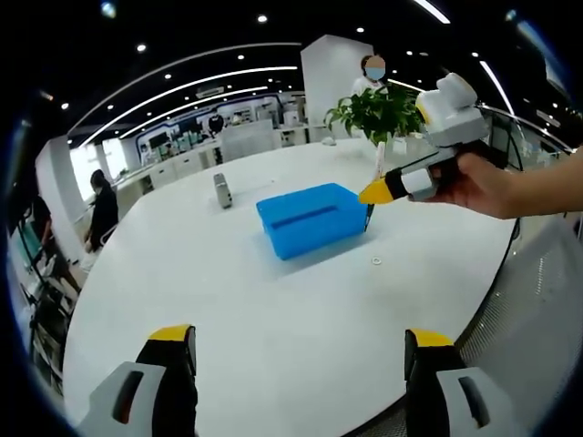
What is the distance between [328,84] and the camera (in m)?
2.46

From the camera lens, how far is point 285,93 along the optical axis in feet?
13.48

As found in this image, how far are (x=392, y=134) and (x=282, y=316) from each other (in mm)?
708

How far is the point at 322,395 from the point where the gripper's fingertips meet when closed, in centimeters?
9.3

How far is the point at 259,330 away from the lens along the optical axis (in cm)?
20.0

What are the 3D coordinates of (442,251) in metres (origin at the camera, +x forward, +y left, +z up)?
(0.262, -0.235, -0.026)

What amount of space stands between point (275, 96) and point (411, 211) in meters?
5.33

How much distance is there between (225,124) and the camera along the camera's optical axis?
411.3cm

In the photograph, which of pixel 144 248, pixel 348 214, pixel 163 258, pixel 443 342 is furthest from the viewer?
pixel 144 248

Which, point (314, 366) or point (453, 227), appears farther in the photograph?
point (453, 227)

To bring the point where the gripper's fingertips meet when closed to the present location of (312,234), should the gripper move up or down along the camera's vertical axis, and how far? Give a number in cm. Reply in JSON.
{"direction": "up", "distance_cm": 6.1}

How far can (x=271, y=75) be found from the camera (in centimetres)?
370.4

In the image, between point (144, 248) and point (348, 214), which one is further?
point (144, 248)

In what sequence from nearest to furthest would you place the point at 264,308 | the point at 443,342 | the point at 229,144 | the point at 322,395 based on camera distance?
the point at 443,342 → the point at 322,395 → the point at 264,308 → the point at 229,144

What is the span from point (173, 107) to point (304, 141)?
12.446ft

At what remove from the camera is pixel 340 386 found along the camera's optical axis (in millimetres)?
139

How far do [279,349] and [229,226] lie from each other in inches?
11.46

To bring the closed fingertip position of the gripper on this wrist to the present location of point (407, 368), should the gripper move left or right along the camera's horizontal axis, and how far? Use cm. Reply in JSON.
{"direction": "right", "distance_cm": 5.0}

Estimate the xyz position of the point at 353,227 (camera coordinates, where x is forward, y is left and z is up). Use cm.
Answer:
(31.0, -8.5, 1.5)

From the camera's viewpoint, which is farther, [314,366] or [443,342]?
[314,366]

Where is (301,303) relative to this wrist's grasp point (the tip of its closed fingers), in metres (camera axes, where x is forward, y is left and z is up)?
(0.111, 0.005, -0.024)

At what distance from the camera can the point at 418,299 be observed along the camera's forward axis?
0.669 ft

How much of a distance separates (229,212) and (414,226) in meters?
0.42

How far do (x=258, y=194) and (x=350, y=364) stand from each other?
46.7 cm

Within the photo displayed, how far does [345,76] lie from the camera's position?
2171 mm

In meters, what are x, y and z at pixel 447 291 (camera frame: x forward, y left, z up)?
(0.201, -0.199, -0.076)

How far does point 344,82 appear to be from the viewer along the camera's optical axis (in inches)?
88.23
